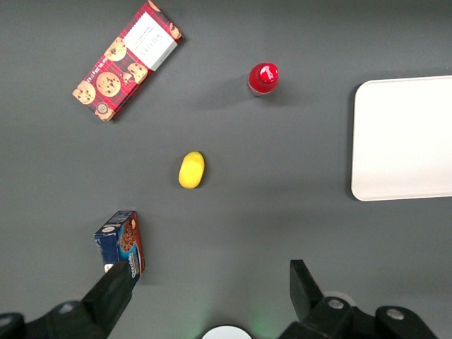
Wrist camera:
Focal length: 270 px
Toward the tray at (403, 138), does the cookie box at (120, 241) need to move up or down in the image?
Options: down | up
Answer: up
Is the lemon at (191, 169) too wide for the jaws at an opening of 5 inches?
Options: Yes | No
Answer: No
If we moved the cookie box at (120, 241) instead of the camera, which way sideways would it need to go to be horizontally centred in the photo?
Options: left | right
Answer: right
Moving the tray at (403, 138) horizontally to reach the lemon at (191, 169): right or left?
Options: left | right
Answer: left
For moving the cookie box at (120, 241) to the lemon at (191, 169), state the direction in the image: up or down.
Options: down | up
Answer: up
